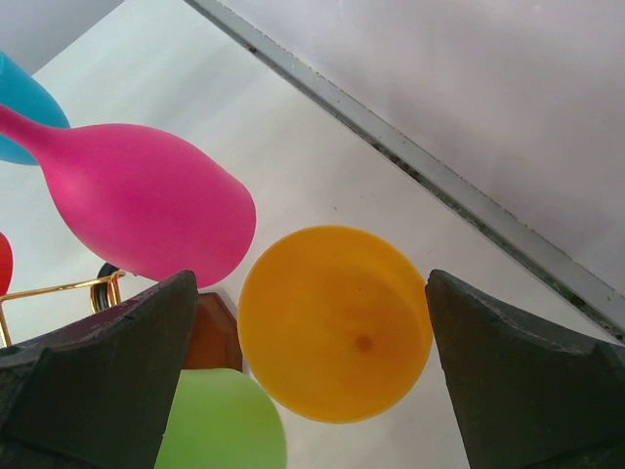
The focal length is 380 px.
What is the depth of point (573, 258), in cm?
30.6
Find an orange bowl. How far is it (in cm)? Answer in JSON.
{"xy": [335, 327], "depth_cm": 16.8}
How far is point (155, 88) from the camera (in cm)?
49.5
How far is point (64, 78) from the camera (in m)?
0.550
